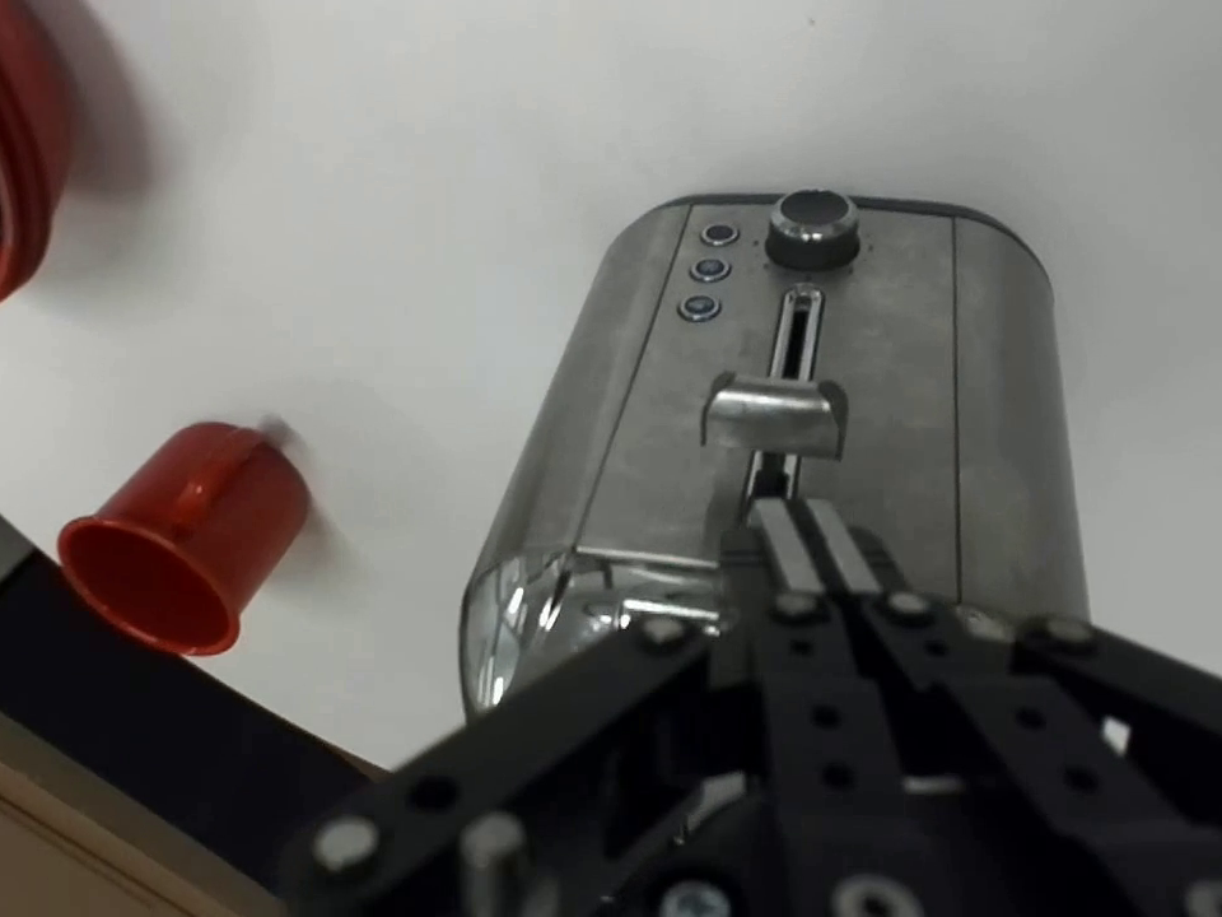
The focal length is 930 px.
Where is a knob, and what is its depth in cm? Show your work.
Pixel: (812, 229)
Edges: (769, 230), (858, 230)
Size in pixels = 858 - 769 = 89 px
Real size ~ 2.6 cm
Distance from the camera = focal length * real size / size in pixels = 930 * 2.6 / 89 = 27.2 cm
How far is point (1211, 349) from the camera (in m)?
0.32
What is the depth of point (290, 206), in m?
0.39
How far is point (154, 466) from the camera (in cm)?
45.6
